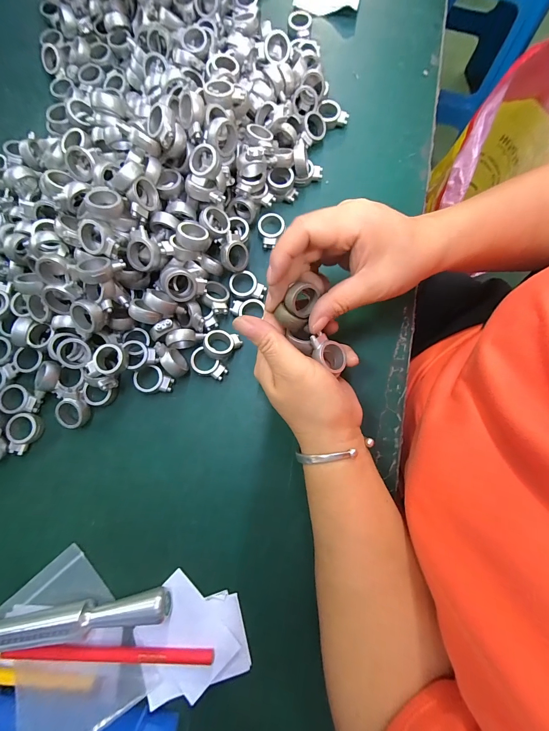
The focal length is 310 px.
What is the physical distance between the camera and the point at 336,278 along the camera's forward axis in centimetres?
25.4

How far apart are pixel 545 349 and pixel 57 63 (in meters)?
0.52

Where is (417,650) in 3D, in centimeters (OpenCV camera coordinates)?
(8.1, 16.2, 17.4)

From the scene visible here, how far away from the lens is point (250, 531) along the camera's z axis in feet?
0.83

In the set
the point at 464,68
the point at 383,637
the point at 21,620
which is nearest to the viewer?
the point at 383,637

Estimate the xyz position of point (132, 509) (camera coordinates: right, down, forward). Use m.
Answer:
(-0.119, 0.121, 0.256)

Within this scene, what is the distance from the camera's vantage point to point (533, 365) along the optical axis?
0.606 feet

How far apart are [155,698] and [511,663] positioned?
244mm

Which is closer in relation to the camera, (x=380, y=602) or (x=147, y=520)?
(x=380, y=602)

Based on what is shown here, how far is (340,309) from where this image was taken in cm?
22.1

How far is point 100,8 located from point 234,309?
361 millimetres

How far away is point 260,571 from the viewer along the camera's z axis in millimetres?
249

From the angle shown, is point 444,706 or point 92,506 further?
point 92,506

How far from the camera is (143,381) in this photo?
271 millimetres

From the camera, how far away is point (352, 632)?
182 mm

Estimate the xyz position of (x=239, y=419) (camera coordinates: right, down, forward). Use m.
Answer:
(-0.031, 0.048, 0.273)

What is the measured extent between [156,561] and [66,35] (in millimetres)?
545

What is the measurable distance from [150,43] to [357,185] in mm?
253

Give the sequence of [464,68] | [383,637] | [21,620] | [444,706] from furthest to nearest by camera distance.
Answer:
[464,68] → [21,620] → [383,637] → [444,706]

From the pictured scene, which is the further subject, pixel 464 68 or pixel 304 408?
pixel 464 68

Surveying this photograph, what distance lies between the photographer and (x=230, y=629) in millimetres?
239

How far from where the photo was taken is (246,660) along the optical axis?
0.767 ft

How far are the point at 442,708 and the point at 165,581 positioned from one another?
193 mm
